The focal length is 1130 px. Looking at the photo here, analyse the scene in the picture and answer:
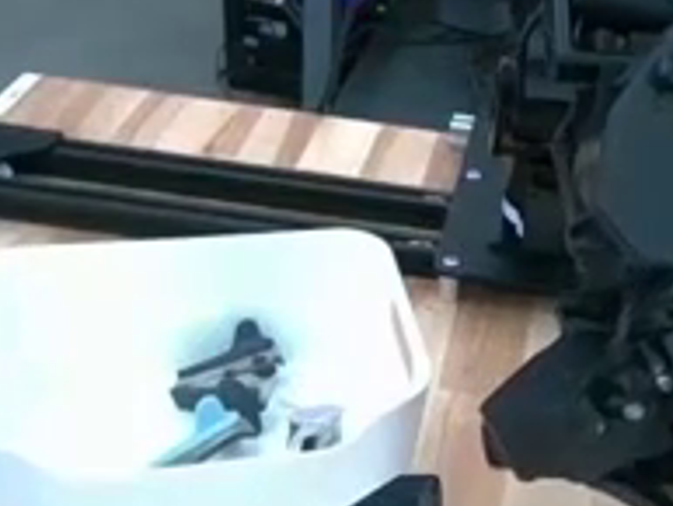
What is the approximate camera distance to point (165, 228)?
739 millimetres

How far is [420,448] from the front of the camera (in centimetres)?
57.1

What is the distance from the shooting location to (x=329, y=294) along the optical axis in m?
0.596

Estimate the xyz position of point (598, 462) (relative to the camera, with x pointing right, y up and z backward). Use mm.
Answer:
(91, -73, -383)

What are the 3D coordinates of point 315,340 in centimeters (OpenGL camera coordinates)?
(-0.8, -4.6, -60.9)

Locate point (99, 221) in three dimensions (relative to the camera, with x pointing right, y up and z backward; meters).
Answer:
(-0.138, 0.018, -0.740)

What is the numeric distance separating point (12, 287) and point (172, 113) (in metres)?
0.327

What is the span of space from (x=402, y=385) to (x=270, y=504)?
86 millimetres

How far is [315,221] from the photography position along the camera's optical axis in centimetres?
74.4

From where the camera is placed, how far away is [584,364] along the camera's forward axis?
0.397 meters

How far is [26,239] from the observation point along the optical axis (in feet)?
2.399

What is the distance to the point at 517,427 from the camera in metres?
0.403

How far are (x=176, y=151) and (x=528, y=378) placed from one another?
0.437m

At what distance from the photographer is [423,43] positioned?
261.7cm

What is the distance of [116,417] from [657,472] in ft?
0.954

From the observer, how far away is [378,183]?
77.0 cm
